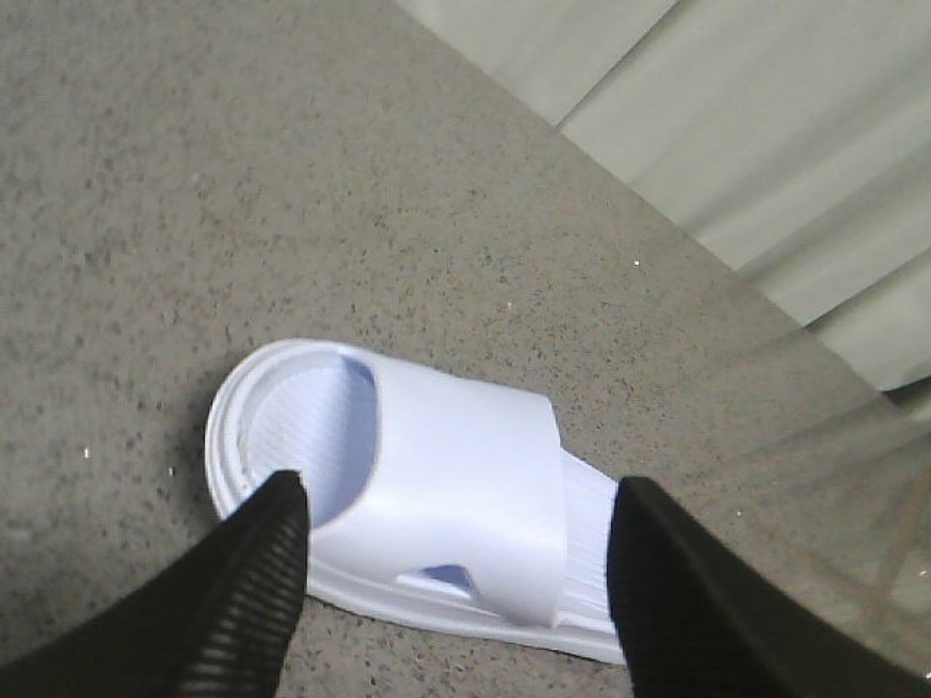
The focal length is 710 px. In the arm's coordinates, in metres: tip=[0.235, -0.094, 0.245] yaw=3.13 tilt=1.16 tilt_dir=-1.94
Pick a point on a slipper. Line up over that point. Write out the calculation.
Slipper: at (457, 524)
Where the gripper would land: (130, 676)
Error right in the image ~ 0.076 m
Error up in the image ~ 0.051 m
Image right, in the arm's axes = (cos(yaw), sin(yaw)) = (cos(3.13), sin(3.13)) = (-1.000, 0.012)
Image up, in the arm's axes = (-sin(yaw), cos(yaw)) = (-0.012, -1.000)
Move = error right * image right + error up * image up = 0.076 * (-1.000, 0.012) + 0.051 * (-0.012, -1.000) = (-0.077, -0.050) m
Goal = tip + move = (0.235, -0.094) + (-0.077, -0.050) = (0.158, -0.144) m
Length of the move = sqrt((-0.077)**2 + (-0.050)**2) = 0.092 m
Already lined up (within 0.02 m)? 0.092 >= 0.02, so no
